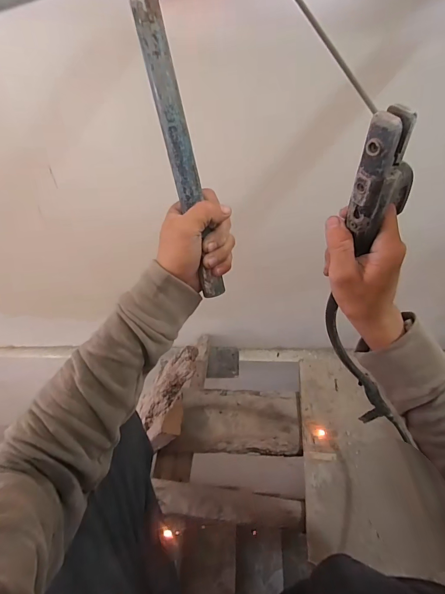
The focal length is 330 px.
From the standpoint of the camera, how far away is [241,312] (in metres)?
0.94

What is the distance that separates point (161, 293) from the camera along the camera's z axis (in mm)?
353

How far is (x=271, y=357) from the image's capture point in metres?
0.97

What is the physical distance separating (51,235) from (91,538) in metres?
0.61

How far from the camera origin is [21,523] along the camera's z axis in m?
0.25

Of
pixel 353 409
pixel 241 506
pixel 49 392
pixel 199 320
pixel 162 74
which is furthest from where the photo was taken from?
pixel 199 320

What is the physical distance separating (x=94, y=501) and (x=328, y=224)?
38.4 centimetres

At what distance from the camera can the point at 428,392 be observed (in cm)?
32.6

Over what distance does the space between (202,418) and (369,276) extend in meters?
0.57

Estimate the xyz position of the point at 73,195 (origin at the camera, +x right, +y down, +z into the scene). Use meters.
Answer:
(-0.347, -0.240, 0.766)

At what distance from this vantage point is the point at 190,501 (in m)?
0.67

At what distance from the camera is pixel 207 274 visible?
1.218ft

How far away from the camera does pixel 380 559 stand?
0.60m

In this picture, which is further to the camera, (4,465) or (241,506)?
(241,506)

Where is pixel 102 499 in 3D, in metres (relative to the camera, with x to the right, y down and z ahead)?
(-0.130, 0.219, 0.385)

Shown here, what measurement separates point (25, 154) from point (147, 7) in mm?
504

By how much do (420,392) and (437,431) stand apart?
0.04 metres

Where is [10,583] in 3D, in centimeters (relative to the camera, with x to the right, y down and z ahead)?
(-12.7, 17.2, 21.9)

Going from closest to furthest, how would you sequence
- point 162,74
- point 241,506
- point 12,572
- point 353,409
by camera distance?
1. point 12,572
2. point 162,74
3. point 241,506
4. point 353,409

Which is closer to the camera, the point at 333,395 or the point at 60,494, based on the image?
the point at 60,494

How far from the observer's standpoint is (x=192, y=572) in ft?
6.57

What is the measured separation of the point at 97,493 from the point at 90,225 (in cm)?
61.5

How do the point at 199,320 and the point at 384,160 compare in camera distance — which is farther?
the point at 199,320
